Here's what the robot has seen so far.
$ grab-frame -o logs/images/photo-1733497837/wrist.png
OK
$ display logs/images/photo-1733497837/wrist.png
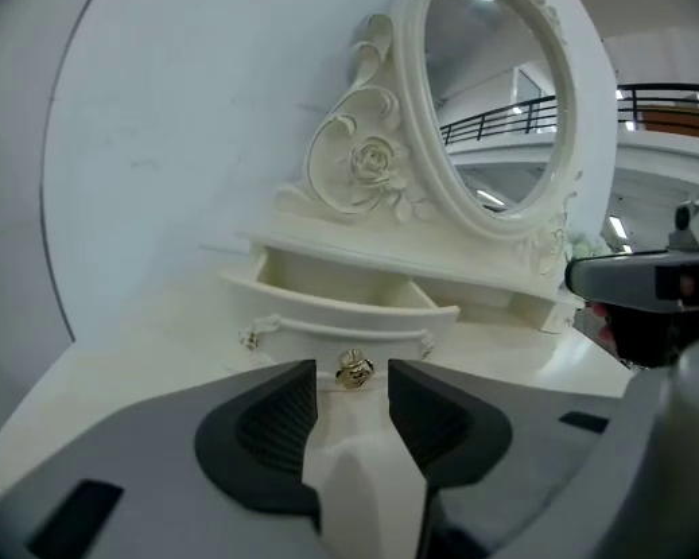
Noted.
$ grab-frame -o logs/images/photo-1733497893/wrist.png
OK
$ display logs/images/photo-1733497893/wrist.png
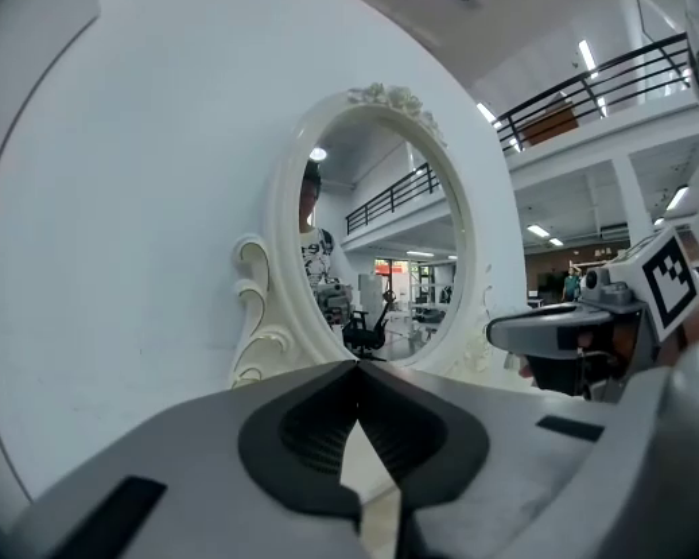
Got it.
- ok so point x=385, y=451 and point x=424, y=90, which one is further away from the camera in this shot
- Seen from the camera, of point x=385, y=451 and point x=424, y=90 the further one is point x=424, y=90.
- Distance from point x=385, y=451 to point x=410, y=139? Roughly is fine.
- From point x=410, y=139 to point x=385, y=451 it is 59 cm.
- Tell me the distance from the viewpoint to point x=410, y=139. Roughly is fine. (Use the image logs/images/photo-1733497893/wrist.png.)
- Looking through the camera, point x=410, y=139 is about 45 cm away.
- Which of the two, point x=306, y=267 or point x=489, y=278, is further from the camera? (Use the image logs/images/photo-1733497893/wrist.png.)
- Between point x=306, y=267 and point x=489, y=278, the greater distance from the camera belongs to point x=489, y=278.
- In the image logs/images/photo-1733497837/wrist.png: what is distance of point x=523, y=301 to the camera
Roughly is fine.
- Measured from the camera, point x=523, y=301 is 40 cm away.
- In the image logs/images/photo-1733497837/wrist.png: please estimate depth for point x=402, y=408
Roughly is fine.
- The distance between the lens and point x=402, y=408 is 9 cm.
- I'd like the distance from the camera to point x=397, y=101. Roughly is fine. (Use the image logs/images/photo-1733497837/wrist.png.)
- Point x=397, y=101 appears at a camera distance of 21 cm.
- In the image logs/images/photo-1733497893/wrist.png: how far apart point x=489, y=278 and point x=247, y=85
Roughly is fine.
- The straight-line distance between point x=489, y=278 and point x=247, y=85 is 76 cm.
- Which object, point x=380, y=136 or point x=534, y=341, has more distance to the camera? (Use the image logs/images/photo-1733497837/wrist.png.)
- Between point x=380, y=136 and point x=534, y=341, the greater distance from the camera belongs to point x=534, y=341.
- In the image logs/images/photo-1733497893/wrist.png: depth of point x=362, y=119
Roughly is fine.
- In camera coordinates, point x=362, y=119 has a depth of 37 cm.
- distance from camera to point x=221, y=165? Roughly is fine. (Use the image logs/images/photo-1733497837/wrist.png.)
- The distance from the camera to point x=221, y=165 is 25 cm.
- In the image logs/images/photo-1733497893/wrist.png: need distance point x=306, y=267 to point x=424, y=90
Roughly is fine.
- From point x=306, y=267 to point x=424, y=90 it is 68 cm.
